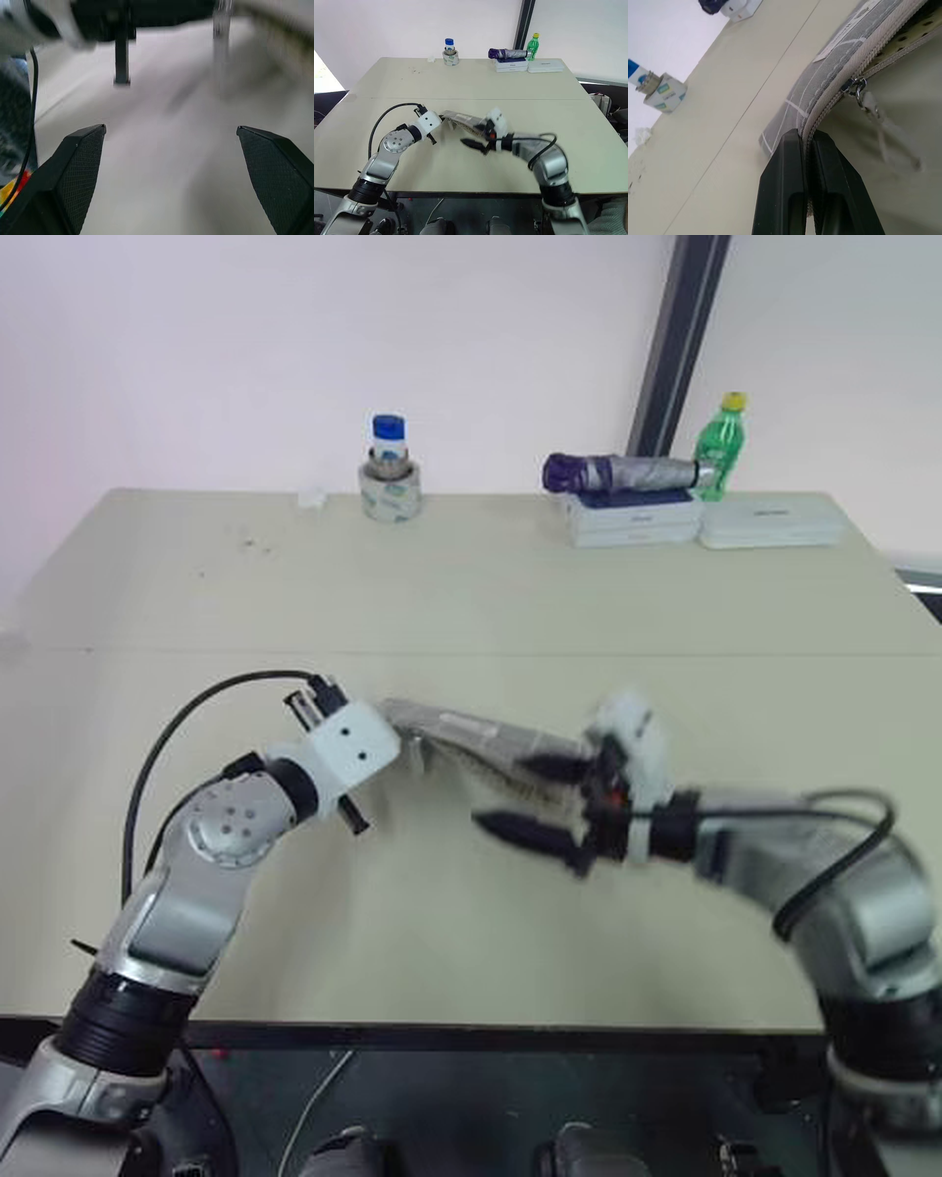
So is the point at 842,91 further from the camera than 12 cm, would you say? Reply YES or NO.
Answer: NO.
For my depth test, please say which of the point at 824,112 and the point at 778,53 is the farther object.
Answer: The point at 778,53.
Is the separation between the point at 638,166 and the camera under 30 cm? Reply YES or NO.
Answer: NO.
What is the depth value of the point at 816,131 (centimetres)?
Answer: 8.2 cm.
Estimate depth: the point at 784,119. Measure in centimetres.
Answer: 11.4 cm.
